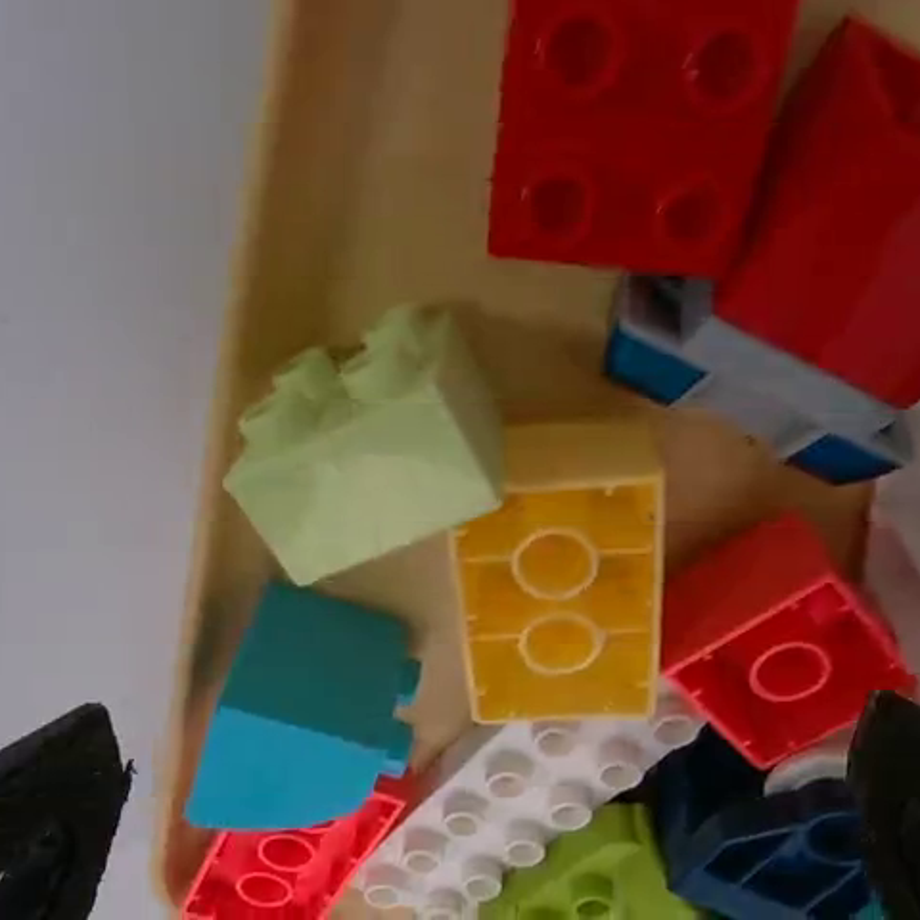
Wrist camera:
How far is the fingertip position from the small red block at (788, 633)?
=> 2.2 in
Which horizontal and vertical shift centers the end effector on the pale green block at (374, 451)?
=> 0.6 in to the left / 1.2 in up
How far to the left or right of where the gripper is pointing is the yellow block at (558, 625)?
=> 0.5 in to the right
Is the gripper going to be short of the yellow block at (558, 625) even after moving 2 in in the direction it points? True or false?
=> False
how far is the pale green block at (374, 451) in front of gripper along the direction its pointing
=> 0.7 in
